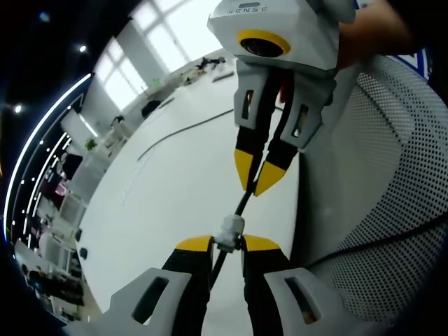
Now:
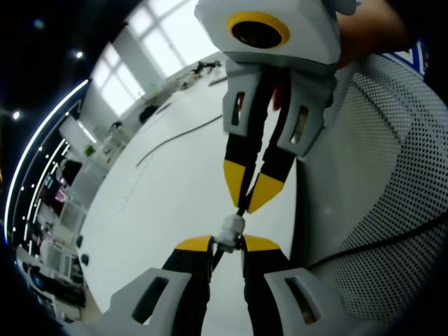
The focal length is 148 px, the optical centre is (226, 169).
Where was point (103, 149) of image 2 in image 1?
[105, 143]
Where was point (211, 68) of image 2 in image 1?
[215, 65]
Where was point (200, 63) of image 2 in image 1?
[204, 59]
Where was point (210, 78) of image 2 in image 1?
[214, 74]
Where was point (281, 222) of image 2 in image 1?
[282, 219]
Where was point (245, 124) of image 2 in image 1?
[254, 118]
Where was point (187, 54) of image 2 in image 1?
[191, 50]
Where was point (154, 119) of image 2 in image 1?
[156, 113]
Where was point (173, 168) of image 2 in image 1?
[175, 163]
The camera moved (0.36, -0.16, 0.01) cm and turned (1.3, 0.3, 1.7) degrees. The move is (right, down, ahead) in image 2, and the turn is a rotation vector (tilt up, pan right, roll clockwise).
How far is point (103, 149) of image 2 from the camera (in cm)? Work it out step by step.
In image 1: (105, 143)
Lens distortion: too large to triangulate
Depth by eye ≈ 249.2 cm
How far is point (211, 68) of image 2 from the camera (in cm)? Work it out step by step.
In image 1: (215, 65)
Lens distortion: too large to triangulate
Depth by eye ≈ 127.2 cm
